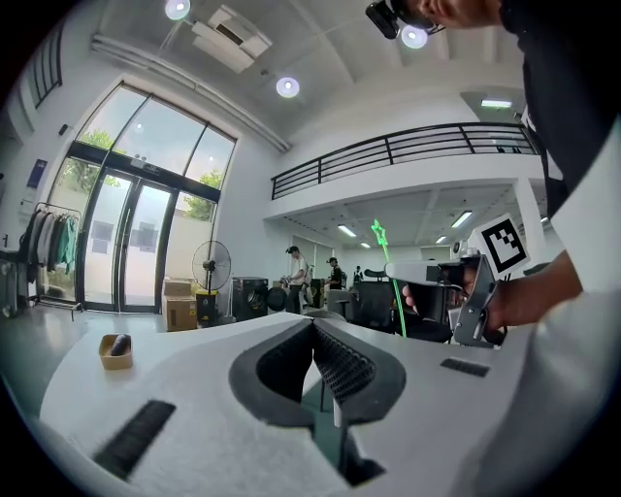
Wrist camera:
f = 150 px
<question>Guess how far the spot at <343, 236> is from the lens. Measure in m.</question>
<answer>about 6.25 meters</answer>
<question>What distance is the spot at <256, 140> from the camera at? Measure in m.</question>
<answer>about 3.78 meters</answer>
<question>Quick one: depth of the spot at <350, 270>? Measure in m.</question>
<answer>about 7.14 meters</answer>
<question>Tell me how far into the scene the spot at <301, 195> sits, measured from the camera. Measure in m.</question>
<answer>about 3.30 meters</answer>
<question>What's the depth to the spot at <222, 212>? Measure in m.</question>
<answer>about 3.01 meters</answer>
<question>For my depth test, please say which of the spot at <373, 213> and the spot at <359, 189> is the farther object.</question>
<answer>the spot at <373, 213></answer>
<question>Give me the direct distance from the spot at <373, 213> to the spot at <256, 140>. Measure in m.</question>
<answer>about 4.13 meters</answer>
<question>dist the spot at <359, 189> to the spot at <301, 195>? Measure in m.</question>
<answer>about 1.37 meters</answer>
